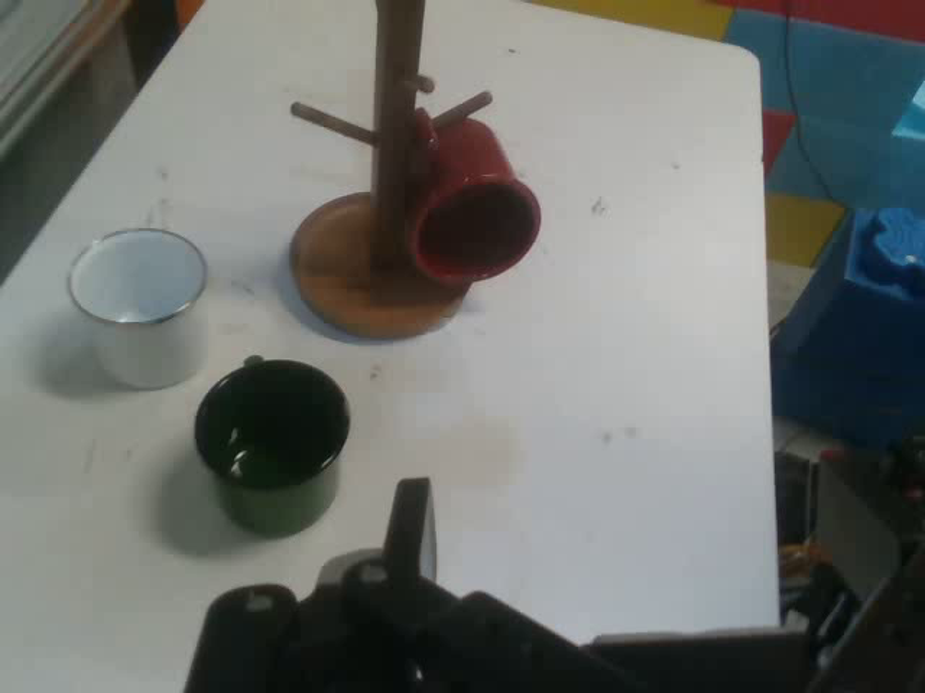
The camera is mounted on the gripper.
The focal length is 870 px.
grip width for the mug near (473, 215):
4 inches
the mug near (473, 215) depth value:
27 inches
